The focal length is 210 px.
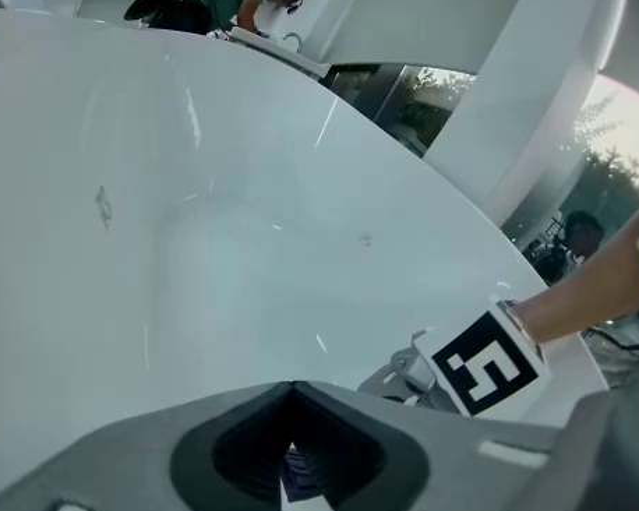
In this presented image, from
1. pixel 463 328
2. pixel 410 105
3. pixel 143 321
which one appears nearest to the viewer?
pixel 463 328

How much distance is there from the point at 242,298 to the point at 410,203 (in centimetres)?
42.4

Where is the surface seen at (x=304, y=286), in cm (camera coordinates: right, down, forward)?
(-3.8, 8.3, 55.4)

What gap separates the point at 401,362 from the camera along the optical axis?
0.155 metres

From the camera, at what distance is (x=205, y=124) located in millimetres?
595

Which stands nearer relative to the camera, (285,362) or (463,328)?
(463,328)

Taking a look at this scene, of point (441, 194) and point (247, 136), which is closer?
point (441, 194)

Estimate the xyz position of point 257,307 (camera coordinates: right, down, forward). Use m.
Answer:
(-0.139, 0.117, 0.448)

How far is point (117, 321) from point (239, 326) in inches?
9.02

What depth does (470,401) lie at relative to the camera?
102mm

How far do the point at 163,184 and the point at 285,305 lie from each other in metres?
0.505

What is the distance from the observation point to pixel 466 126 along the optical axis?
0.438 metres

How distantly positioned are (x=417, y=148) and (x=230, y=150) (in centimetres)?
126.1

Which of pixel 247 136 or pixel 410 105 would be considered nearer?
pixel 247 136

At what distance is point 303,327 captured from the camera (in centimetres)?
45.8

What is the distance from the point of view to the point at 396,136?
4.798 ft

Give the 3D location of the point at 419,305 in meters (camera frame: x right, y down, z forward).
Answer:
(0.181, 0.085, 0.358)

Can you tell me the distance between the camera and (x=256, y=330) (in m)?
0.404

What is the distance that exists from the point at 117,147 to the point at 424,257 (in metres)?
0.587

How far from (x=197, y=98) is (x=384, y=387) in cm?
85.5

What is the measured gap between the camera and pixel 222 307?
0.408 metres

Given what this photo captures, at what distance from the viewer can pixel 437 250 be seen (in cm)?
36.4

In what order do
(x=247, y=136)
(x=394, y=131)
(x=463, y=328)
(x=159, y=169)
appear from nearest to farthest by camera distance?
(x=463, y=328), (x=159, y=169), (x=247, y=136), (x=394, y=131)
